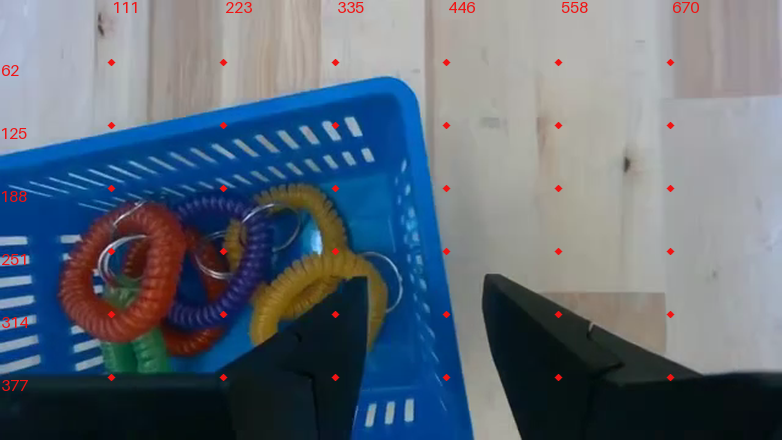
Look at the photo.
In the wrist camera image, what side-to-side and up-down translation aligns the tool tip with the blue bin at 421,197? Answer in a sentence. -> Go 3 mm to the left and 26 mm up.
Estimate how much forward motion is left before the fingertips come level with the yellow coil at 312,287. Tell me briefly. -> Still 35 mm.
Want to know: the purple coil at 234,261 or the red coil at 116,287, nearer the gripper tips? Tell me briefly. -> Nearer: the purple coil
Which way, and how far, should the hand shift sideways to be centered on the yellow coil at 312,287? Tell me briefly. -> 41 mm to the left, approximately.
